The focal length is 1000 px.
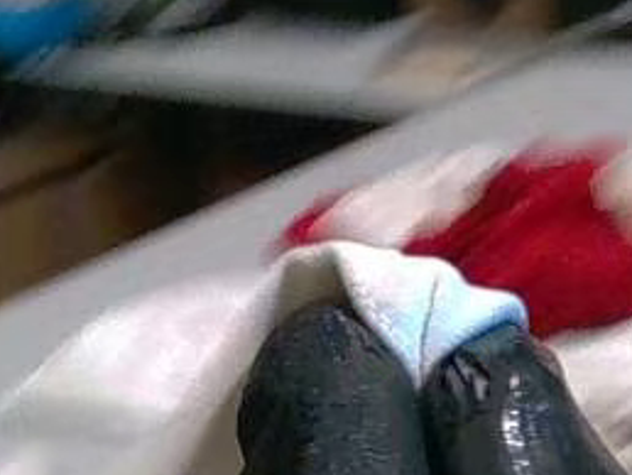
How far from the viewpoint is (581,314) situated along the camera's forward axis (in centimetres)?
55.4

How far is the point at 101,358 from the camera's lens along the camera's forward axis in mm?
618

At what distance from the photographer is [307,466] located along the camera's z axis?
0.067 m

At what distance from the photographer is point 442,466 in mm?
71

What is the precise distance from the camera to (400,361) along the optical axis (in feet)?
0.266

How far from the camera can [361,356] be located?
8.0 centimetres
